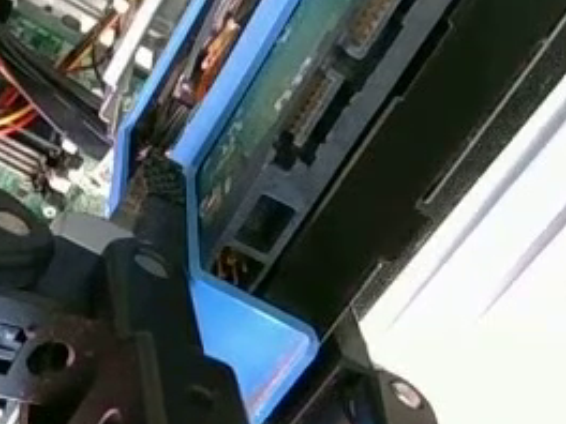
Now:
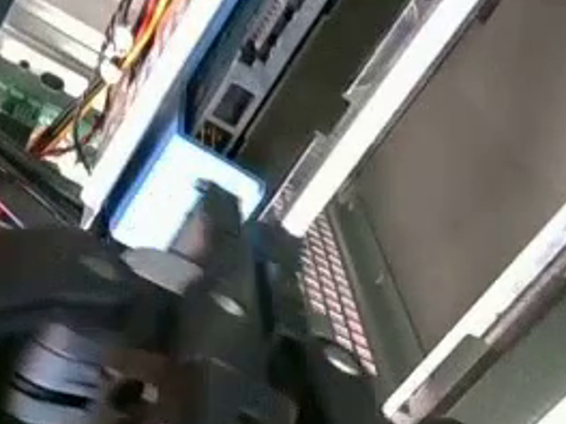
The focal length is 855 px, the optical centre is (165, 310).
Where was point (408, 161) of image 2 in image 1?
hidden
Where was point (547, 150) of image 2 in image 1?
hidden
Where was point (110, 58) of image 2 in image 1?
out of view
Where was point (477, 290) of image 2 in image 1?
hidden
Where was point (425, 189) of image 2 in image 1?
hidden
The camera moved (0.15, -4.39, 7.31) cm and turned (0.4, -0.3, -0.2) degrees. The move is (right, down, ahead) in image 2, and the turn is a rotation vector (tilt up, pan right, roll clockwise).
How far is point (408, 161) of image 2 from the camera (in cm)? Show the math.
In image 1: hidden, so can't triangulate
Estimated depth ≈ 29.0 cm
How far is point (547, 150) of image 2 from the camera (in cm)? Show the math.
In image 1: hidden, so can't triangulate
Estimated depth ≈ 21.3 cm
